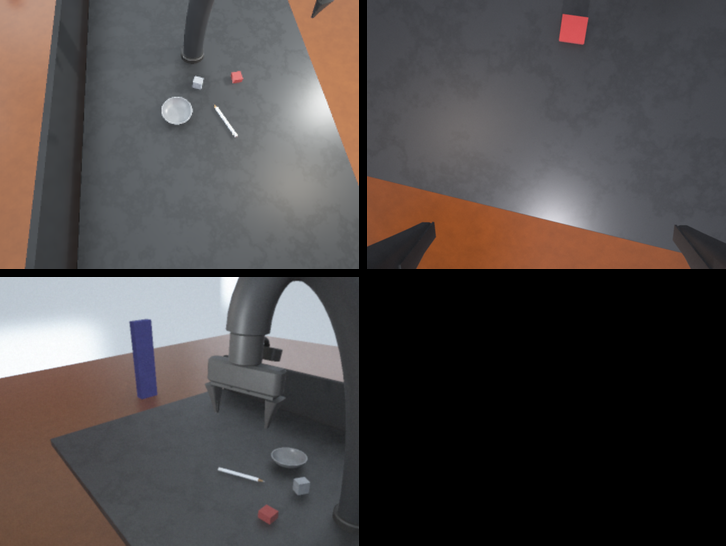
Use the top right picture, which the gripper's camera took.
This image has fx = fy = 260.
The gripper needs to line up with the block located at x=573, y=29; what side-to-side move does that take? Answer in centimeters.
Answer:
About 2.6 cm to the right, I think.
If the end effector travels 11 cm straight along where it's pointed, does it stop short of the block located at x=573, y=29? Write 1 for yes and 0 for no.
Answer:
1
